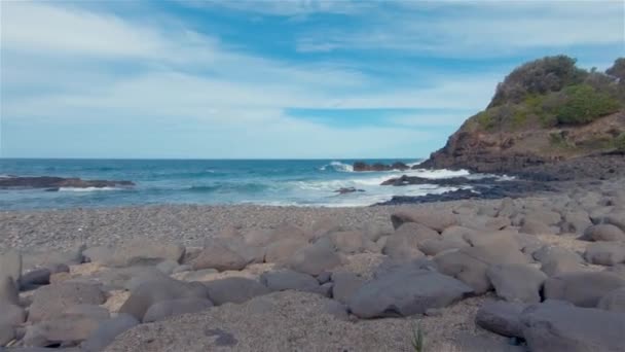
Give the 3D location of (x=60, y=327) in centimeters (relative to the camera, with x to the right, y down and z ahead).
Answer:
(-176, 106, 401)

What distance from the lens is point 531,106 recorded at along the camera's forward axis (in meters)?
38.3

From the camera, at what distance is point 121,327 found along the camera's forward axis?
3.82m

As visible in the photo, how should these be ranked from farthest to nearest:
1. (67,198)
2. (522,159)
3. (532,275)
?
(522,159) > (67,198) > (532,275)

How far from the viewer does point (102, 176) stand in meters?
42.2

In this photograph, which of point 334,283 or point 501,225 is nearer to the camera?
point 334,283

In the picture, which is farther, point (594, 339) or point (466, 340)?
point (466, 340)

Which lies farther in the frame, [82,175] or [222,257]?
[82,175]

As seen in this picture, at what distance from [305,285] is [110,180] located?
30813 millimetres

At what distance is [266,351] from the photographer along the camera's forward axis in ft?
11.2

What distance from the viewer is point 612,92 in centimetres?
3606

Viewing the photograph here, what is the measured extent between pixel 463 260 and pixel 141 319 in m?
2.52

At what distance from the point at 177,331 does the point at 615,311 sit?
105 inches

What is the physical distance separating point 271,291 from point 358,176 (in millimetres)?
35829

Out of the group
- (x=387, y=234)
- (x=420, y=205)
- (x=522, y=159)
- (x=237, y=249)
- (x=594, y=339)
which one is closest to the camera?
(x=594, y=339)

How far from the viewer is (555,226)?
8.06 metres

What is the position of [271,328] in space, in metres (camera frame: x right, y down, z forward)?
(-0.27, 1.01, 3.78)

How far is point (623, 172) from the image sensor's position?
75.3 feet

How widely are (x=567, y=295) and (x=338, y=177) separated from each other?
35956mm

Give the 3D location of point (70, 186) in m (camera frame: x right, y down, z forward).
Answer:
(-11.97, 0.53, 28.34)

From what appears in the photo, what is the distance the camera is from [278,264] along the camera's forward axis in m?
6.05

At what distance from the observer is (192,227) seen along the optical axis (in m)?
11.5

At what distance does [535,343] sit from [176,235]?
8.50 meters
